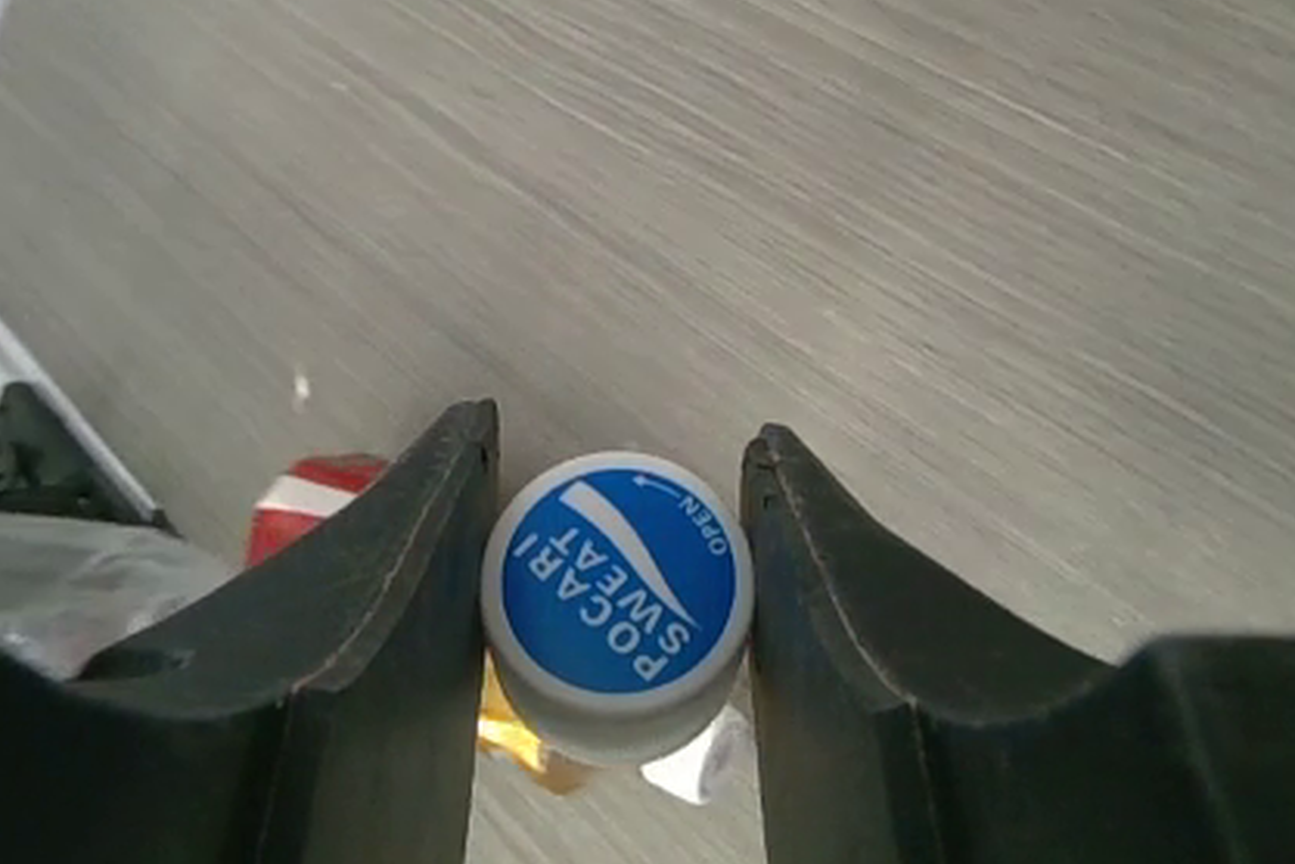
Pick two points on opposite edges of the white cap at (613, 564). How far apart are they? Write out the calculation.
Actual size ≈ 3.1 cm
Edge pixels: (601, 454), (635, 759)
Size in the image = √((635 - 601)² + (759 - 454)²) = 307 px
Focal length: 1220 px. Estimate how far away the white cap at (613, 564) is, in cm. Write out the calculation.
Distance from the camera = focal length × actual size / size in the image = 1220 × 3.1 / 307 = 12.3 cm
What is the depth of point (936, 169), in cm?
35.9
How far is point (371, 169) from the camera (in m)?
0.489
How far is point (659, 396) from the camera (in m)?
0.408
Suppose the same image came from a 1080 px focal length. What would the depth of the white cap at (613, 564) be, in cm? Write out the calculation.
Distance from the camera = focal length × actual size / size in the image = 1080 × 3.1 / 307 = 10.9 cm
